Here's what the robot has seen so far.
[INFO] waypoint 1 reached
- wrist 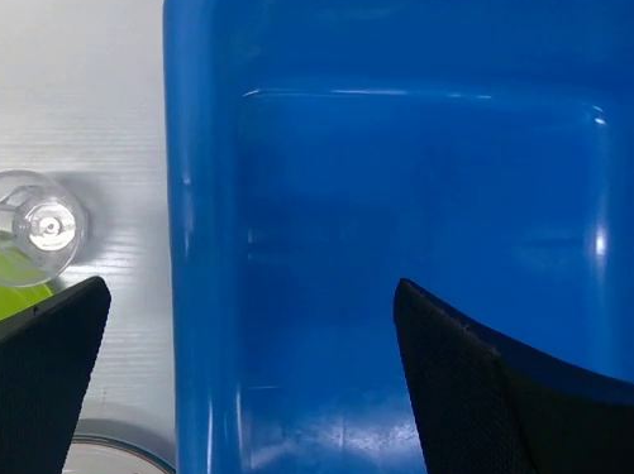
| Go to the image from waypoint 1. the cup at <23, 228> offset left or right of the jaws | 16 centimetres left |
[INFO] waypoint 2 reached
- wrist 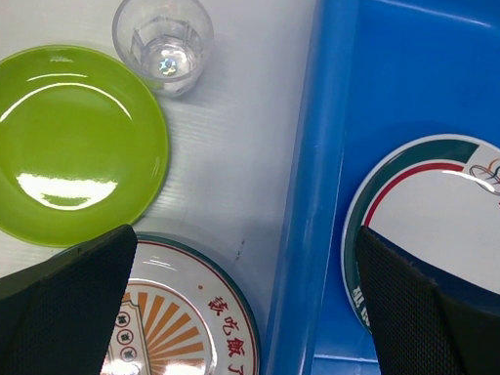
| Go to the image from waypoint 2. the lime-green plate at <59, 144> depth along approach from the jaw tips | 13 centimetres |
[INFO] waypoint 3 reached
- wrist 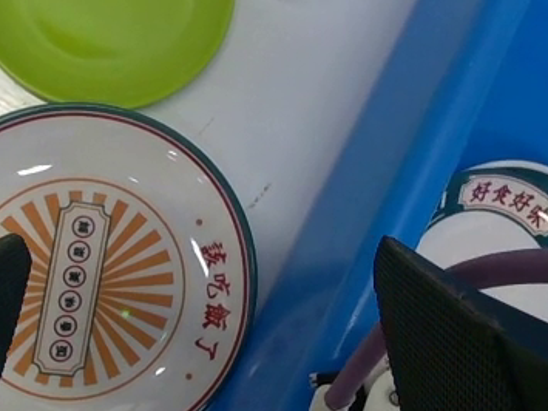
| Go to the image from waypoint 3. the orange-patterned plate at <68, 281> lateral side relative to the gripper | left |
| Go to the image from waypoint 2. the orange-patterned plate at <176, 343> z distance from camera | 31 centimetres |
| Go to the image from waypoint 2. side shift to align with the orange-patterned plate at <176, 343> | 6 centimetres left |
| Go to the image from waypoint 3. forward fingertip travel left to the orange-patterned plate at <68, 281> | 9 centimetres |
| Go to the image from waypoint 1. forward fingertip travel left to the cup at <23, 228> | 12 centimetres |
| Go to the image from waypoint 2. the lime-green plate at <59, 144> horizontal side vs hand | left |
